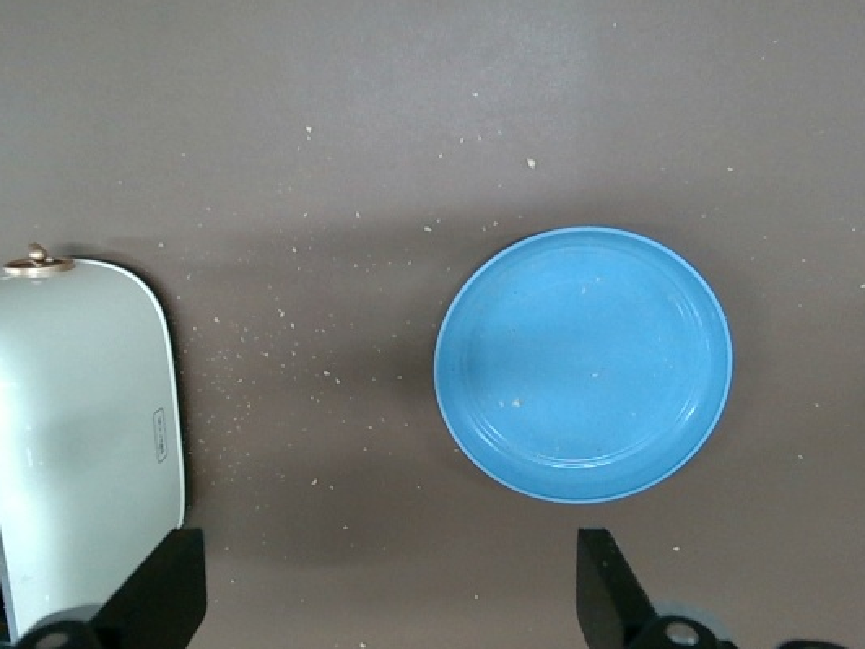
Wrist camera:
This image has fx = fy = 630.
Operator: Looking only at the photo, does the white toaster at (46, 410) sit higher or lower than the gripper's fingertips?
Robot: Higher.
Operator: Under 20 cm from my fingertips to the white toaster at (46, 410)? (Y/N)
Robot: N.
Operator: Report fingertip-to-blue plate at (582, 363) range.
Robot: Roughly 30.1 cm.
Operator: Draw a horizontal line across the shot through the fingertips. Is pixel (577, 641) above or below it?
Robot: Below.
